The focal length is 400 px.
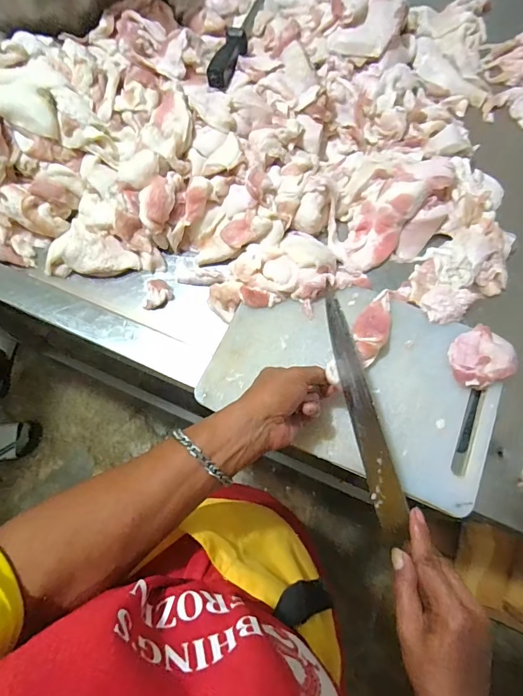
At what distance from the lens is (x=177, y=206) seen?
0.558m

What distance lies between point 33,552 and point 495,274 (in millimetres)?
596

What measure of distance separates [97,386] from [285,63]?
1093 millimetres

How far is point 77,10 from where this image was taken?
0.631 meters

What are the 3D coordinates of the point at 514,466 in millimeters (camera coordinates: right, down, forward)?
(301, 141, 472)

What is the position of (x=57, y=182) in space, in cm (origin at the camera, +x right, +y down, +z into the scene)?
(-27.8, -22.5, 56.0)

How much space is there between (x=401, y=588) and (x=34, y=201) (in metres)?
0.630

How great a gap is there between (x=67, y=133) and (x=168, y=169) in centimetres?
14.0

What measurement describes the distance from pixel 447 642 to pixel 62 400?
1319mm

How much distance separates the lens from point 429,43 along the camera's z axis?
684 millimetres

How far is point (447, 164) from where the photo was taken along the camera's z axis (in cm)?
55.7

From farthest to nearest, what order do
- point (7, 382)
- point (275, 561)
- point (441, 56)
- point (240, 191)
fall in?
point (7, 382) → point (441, 56) → point (240, 191) → point (275, 561)

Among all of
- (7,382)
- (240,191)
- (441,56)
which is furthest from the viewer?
(7,382)

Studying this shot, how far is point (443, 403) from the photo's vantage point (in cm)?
47.6

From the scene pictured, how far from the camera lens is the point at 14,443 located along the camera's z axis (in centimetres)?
124.0

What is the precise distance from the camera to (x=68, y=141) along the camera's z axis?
1.792 ft

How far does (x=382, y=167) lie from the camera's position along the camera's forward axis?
22.43 inches

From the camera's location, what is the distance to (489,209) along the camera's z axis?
55.3 centimetres

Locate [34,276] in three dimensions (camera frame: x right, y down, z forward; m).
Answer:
(-0.324, -0.102, 0.582)

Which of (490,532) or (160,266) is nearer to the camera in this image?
(160,266)

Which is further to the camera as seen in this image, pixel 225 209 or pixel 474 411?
pixel 225 209

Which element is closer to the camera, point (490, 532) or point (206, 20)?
point (206, 20)

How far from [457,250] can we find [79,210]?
1.707 feet
